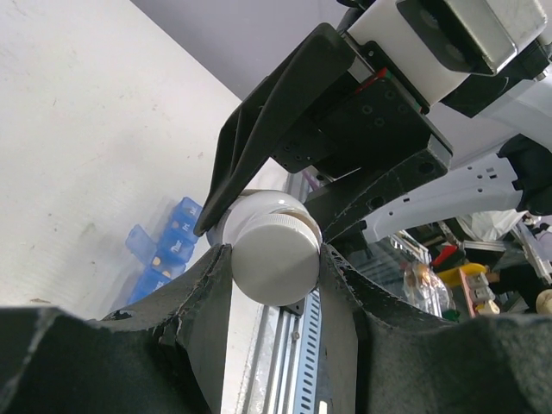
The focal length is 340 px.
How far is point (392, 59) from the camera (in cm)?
16.6
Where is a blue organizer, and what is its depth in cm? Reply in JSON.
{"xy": [166, 258], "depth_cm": 38.8}
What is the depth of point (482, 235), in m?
1.823
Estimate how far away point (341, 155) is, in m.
0.218
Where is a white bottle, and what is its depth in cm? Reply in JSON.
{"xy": [272, 235], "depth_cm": 13.9}
